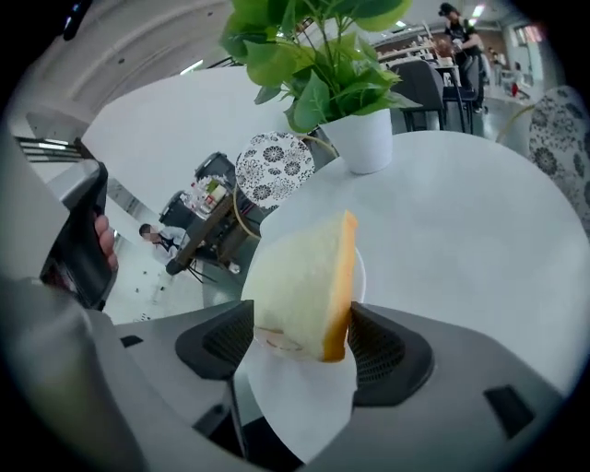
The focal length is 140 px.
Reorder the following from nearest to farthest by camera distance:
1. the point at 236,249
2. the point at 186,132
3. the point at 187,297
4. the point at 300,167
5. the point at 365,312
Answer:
the point at 365,312 → the point at 300,167 → the point at 236,249 → the point at 187,297 → the point at 186,132

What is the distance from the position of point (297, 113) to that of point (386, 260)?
18.6 cm

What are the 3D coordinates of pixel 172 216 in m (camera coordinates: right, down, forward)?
(-1.741, -0.262, 1.590)

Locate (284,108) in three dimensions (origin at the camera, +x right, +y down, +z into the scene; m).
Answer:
(-0.261, -2.931, 2.567)

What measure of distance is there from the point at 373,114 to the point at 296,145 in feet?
1.91

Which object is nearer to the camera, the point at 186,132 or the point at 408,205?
the point at 408,205

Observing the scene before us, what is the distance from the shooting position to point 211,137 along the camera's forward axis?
79.44 inches

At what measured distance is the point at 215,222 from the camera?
807 millimetres

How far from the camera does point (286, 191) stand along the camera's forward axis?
0.71 meters

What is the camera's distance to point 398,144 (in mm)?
196

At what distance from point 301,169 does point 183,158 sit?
2.52 m

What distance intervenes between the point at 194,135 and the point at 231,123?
749mm

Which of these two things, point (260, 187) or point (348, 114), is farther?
point (260, 187)

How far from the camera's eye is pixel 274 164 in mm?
666

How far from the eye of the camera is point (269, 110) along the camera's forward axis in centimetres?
241.6

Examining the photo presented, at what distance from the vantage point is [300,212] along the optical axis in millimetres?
238

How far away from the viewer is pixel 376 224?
0.14 m

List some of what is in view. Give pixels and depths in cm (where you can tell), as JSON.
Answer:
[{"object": "plate", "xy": [360, 274], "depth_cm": 12.0}, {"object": "slice", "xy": [309, 282]}, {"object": "leafy potted plant", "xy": [313, 55]}]
